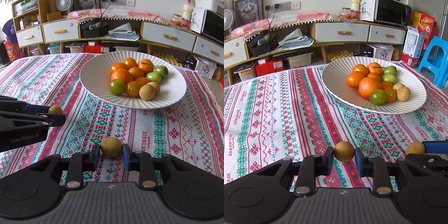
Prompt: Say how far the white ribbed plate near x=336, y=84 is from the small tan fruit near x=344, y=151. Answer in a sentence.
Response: As the crow flies, the white ribbed plate near x=336, y=84 to the small tan fruit near x=344, y=151 is 14.8 centimeters.

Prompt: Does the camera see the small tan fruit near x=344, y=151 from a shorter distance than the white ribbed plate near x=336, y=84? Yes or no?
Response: Yes.

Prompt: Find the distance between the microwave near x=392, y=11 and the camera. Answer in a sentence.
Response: The range from the camera to the microwave near x=392, y=11 is 93.0 centimeters.

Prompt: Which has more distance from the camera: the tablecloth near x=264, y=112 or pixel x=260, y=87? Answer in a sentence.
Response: Ranking pixel x=260, y=87 and the tablecloth near x=264, y=112 by depth, the farther comes out as pixel x=260, y=87.

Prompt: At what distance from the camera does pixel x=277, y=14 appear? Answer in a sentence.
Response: Pixel x=277, y=14 is at a depth of 91.1 centimeters.

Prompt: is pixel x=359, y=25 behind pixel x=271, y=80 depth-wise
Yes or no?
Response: Yes.

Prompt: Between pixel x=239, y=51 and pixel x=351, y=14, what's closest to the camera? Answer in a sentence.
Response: Between pixel x=239, y=51 and pixel x=351, y=14, the one that comes first in depth is pixel x=239, y=51.

